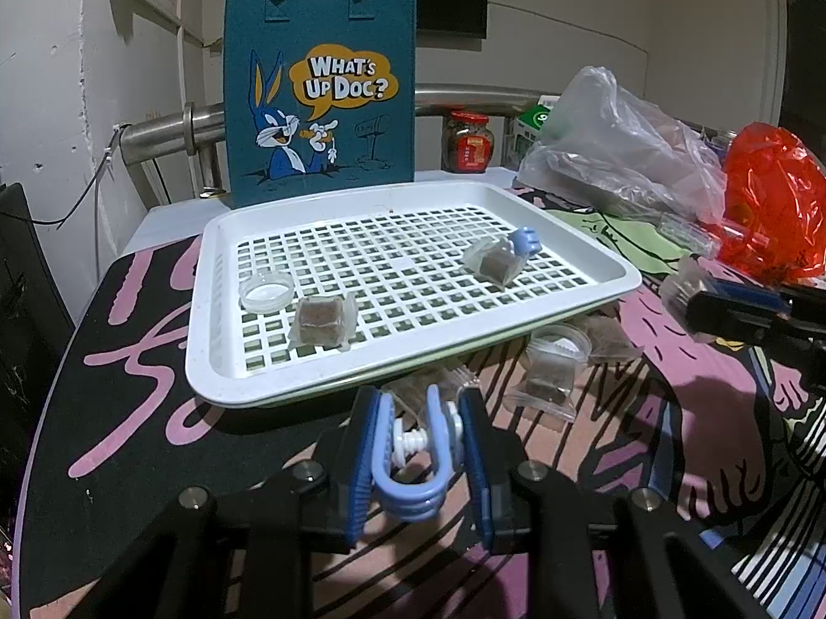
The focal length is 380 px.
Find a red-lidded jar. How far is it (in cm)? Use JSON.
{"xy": [467, 141], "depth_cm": 58.4}
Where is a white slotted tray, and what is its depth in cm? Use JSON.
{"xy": [392, 245], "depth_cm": 34.3}
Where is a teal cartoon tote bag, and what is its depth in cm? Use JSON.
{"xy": [319, 68], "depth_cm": 42.1}
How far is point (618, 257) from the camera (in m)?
0.291
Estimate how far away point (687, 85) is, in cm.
168.7
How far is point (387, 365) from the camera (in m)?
0.181
